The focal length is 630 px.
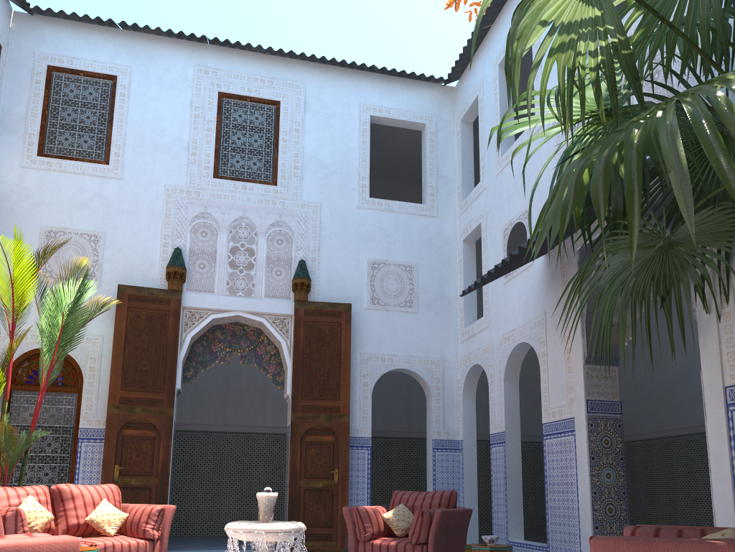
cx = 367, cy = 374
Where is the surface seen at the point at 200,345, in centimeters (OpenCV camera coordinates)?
(-168, -30, 634)

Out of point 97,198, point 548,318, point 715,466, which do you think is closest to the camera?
point 715,466

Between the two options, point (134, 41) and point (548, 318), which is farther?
point (134, 41)

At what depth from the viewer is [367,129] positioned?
22.6 ft

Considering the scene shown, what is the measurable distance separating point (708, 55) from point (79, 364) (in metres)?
5.28

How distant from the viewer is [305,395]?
6127mm

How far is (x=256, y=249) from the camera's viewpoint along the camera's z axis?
250 inches

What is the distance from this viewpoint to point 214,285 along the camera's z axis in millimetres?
6182

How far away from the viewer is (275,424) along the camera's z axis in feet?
27.5

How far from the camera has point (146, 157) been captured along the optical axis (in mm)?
6249

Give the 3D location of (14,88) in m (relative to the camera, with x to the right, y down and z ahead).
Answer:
(-3.40, -2.77, 6.06)

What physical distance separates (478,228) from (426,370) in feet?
5.08

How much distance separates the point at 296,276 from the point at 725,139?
4.11m

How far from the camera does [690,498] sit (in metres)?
7.77

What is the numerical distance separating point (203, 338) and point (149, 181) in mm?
1623

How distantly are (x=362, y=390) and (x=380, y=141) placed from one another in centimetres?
389

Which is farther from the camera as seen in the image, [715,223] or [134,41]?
[134,41]

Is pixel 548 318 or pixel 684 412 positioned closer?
pixel 548 318

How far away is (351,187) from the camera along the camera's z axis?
6730mm

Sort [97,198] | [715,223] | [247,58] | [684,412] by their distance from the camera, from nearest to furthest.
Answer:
[715,223], [97,198], [247,58], [684,412]

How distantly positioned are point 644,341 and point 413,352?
13.2 ft

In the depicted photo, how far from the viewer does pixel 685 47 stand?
8.42 feet

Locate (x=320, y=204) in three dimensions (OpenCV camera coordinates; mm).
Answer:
(-494, -1793, 6602)
